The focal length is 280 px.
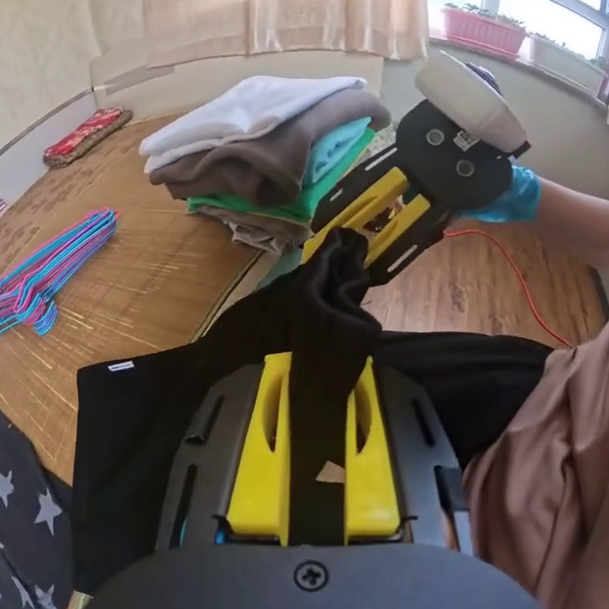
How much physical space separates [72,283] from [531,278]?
1590 millimetres

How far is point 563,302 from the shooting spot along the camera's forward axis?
937mm

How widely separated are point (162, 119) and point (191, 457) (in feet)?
5.351

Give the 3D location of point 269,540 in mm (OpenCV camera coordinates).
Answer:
(-9, 56, 52)

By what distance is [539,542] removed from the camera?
0.100 metres

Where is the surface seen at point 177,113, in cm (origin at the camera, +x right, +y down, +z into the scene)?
(-63.3, -96.8, 118.5)

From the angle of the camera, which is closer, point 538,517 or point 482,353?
point 538,517

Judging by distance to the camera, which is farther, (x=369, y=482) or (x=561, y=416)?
(x=561, y=416)

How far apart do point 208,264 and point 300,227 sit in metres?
0.173

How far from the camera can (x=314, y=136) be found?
28.2 centimetres

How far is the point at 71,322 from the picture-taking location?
0.421 m

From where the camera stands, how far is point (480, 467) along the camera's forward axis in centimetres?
17.9

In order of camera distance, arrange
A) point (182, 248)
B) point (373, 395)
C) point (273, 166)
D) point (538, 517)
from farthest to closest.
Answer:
point (182, 248)
point (273, 166)
point (538, 517)
point (373, 395)

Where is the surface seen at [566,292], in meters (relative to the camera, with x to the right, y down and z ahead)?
(1.194, -0.111, 0.970)

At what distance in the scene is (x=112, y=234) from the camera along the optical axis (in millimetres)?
560

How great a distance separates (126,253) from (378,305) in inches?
30.54

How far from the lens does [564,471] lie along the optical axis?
119mm

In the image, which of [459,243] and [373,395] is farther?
[459,243]

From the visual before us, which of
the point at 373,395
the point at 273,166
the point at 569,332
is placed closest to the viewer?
the point at 373,395

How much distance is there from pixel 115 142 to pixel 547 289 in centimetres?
211.3

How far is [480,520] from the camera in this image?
0.493ft

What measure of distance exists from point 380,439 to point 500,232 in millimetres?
1551

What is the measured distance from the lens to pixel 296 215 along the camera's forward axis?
36.3cm
